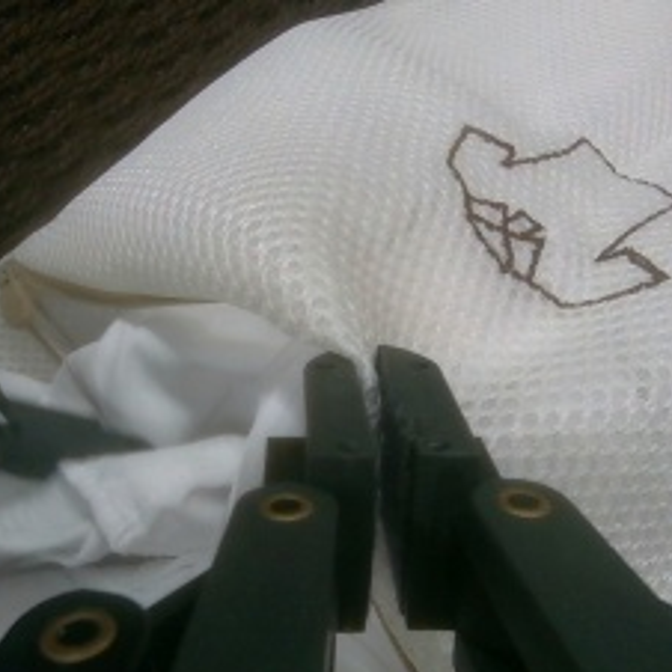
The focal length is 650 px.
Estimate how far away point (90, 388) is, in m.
0.162
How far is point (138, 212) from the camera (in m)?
0.153
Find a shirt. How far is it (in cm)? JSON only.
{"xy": [153, 417], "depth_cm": 15.6}
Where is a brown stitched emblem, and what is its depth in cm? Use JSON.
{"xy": [554, 215], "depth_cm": 18.7}
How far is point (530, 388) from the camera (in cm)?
13.6
